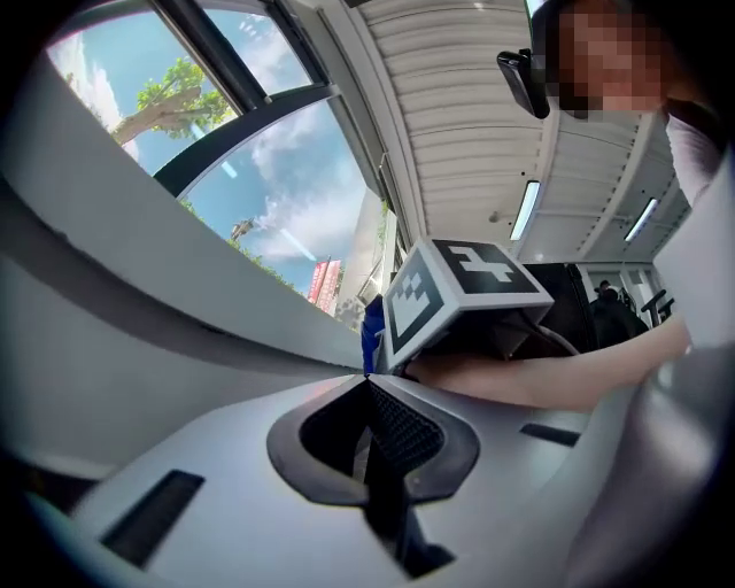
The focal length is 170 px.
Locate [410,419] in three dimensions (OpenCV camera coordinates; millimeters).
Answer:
(21, 59, 69)

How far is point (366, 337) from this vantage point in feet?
0.760

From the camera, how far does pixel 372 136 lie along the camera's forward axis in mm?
1386

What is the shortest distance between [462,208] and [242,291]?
10.886ft

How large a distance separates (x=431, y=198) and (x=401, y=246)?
954 millimetres

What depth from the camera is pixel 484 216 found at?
8.542 feet

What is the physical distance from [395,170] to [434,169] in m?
0.647

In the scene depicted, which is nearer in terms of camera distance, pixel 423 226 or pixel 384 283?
pixel 384 283

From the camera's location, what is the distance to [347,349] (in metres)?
0.410

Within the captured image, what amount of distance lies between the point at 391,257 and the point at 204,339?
2.004 meters

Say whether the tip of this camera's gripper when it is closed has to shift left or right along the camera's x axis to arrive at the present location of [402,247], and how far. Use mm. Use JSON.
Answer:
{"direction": "right", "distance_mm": 609}

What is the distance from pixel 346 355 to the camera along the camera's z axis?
40.4 centimetres

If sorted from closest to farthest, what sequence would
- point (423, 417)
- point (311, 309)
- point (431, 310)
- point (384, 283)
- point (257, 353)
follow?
point (423, 417), point (431, 310), point (257, 353), point (311, 309), point (384, 283)

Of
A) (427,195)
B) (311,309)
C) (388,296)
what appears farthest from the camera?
(427,195)

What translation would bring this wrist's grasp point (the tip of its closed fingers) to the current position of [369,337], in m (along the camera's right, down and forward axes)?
(-0.003, 0.007, 0.121)

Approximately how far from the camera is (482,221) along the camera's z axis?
2.701m

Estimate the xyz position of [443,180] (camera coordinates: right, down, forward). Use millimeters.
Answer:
(1183, -1676, 2232)

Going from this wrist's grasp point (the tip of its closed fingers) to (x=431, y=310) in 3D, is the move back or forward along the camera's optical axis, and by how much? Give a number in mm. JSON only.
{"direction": "back", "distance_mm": 24}

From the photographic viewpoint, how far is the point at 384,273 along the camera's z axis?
1941mm

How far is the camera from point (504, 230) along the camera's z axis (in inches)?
107.45

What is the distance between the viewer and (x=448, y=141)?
171.1 cm

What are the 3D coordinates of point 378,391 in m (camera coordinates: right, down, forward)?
(0.008, 0.058, 0.094)

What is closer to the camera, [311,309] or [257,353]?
[257,353]

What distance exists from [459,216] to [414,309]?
340.2cm

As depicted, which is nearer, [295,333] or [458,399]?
[458,399]

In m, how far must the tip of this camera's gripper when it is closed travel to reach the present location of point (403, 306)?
0.048

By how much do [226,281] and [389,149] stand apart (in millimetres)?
2351
